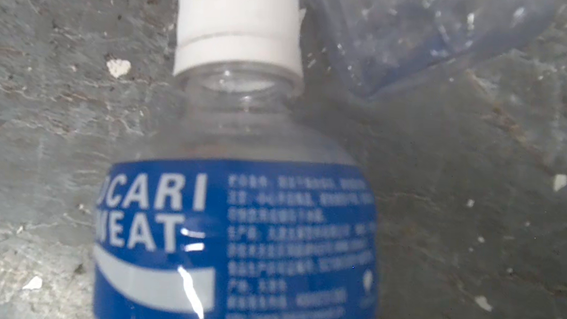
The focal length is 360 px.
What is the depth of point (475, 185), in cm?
12.3
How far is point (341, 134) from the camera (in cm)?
12.3
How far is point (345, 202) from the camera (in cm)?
6.4
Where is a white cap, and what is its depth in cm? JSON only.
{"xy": [236, 0], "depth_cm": 7.6}
